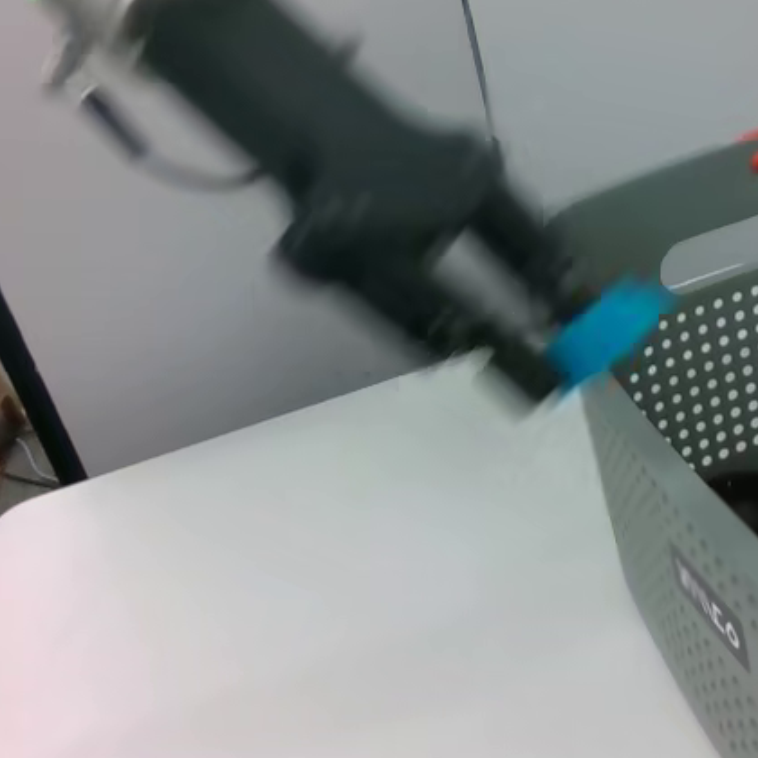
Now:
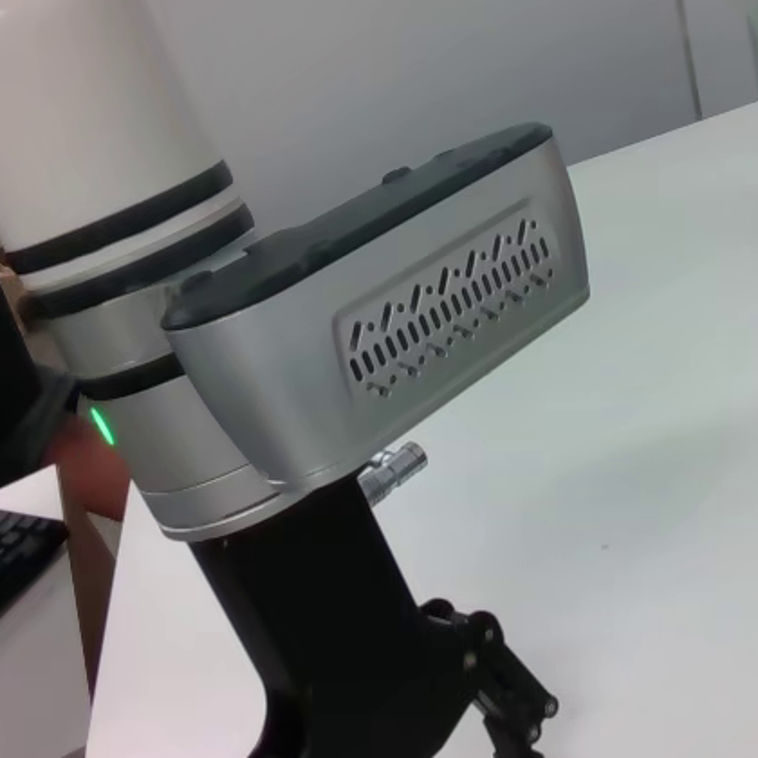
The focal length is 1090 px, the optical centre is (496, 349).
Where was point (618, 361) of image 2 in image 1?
[453, 573]
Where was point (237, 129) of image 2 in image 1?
[83, 336]
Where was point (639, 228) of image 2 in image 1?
[476, 437]
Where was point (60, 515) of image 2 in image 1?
out of view
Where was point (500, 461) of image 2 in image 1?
[335, 681]
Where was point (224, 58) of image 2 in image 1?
[72, 270]
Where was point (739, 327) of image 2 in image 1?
[565, 537]
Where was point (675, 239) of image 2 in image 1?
[509, 448]
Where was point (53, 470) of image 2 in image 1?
out of view
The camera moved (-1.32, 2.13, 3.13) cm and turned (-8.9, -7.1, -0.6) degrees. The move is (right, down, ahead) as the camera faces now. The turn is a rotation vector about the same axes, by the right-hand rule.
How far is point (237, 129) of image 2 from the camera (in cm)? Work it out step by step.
Match in image 1: (83, 336)
Lens distortion: small
With the camera's turn undone = (83, 336) rotated by (8.9, 7.1, 0.6) degrees = (228, 165)
Parallax in y = 165 - 129 = 36 px
Pixels from centre = 165 - 349 = -184 px
Depth = (focal length * move down - pixels from centre * move ahead) / parallax = (1090 * 2.13 - (-184) * 3.13) / 36 = (2321.7 - (-575.92)) / 36 = 2897.62 / 36 = 80.5 cm
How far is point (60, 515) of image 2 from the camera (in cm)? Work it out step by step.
Match in image 1: out of view, so can't triangulate
Depth: about 95.4 cm
